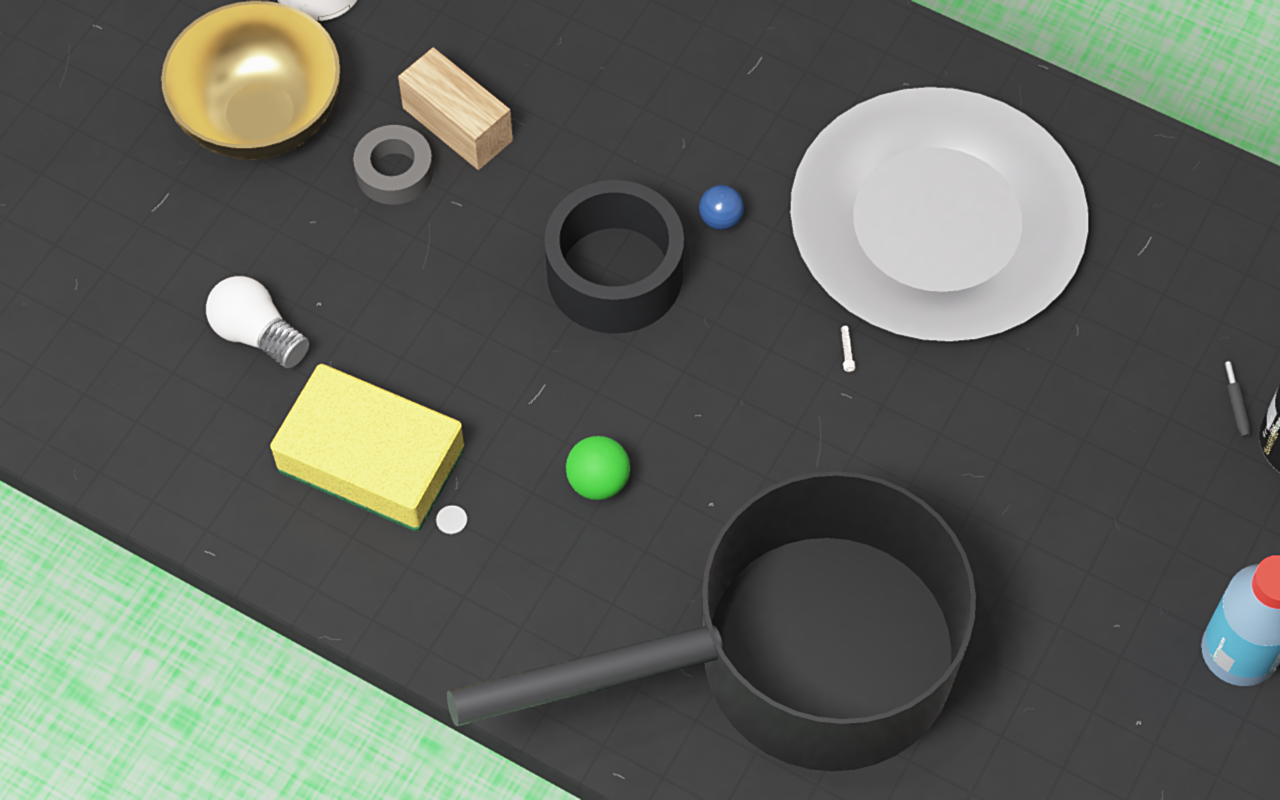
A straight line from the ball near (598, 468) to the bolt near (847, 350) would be 21cm long.
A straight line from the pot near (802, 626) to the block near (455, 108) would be 45cm long.
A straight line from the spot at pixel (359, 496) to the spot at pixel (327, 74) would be 34cm long.
